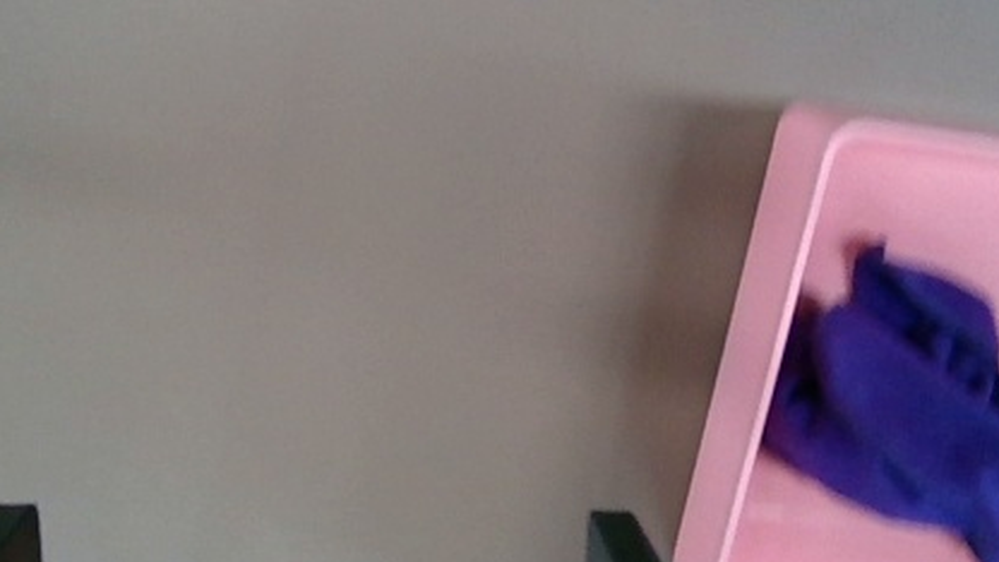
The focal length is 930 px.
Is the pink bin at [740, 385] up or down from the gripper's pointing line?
down
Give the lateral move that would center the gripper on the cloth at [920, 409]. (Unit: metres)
0.291 metres to the right
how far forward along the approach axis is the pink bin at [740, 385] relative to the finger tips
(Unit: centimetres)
32.0 centimetres
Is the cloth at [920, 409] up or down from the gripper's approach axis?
down
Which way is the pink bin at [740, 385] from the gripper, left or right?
right
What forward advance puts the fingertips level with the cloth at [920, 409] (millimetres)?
303 millimetres
